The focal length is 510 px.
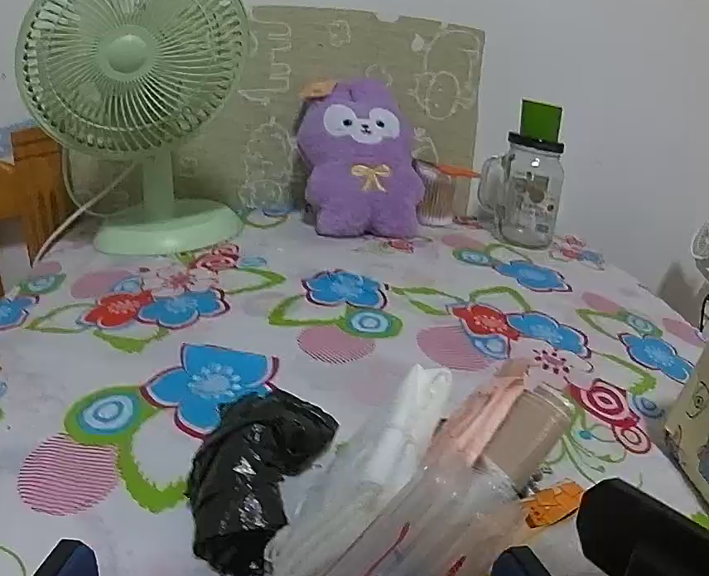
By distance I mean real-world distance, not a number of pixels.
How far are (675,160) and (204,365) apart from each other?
0.874 meters

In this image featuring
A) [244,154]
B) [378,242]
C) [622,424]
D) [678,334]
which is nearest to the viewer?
[622,424]

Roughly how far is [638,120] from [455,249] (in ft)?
1.550

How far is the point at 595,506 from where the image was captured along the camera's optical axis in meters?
0.094

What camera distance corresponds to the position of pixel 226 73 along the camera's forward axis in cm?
44.2

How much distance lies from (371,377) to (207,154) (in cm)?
46.2

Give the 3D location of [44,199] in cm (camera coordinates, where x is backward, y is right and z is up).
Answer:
(-58.1, -39.9, 13.8)

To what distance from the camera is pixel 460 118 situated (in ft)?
2.294

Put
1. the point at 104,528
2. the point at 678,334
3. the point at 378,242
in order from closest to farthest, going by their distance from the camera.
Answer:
the point at 104,528 < the point at 678,334 < the point at 378,242

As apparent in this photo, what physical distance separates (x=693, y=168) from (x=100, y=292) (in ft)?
3.163

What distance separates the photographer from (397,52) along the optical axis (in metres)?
0.650

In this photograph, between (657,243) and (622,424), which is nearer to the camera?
(622,424)

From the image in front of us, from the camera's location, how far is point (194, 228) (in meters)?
0.526

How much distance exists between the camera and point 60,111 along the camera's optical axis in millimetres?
399

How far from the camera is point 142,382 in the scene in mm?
289

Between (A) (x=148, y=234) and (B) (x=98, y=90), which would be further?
(A) (x=148, y=234)

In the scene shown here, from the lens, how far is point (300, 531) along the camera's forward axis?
0.168m

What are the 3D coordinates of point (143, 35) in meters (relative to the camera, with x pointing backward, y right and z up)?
(-0.381, -0.170, 0.232)

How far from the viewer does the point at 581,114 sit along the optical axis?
72.2cm

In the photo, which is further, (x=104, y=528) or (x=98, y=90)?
(x=98, y=90)

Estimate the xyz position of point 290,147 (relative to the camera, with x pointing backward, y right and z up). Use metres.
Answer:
(-0.674, -0.082, 0.194)

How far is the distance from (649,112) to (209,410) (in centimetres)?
84.2

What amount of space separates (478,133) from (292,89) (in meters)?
0.267
